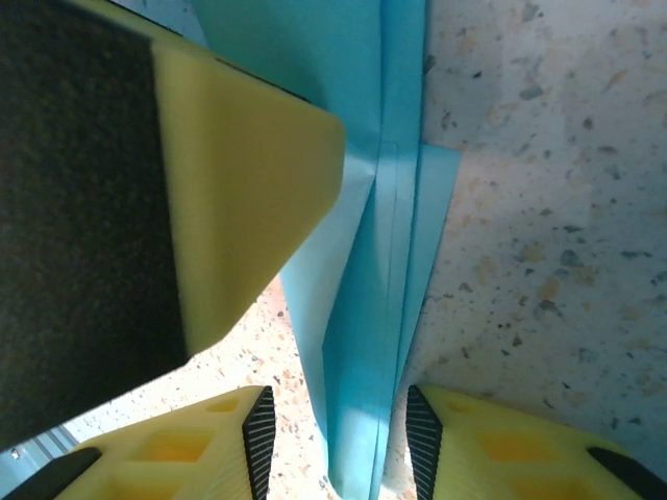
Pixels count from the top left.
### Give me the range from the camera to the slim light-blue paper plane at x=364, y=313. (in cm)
Roughly 9.2 centimetres.

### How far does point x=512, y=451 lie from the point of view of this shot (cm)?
Roughly 6.9 centimetres.

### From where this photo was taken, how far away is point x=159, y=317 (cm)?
Roughly 4.6 centimetres.

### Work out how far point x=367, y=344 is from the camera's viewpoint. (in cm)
Roughly 9.4 centimetres.

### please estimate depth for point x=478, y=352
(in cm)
Roughly 8.2 centimetres.

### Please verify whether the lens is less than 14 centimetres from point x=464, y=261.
Yes.

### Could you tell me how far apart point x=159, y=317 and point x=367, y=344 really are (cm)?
Roughly 5.7 centimetres.

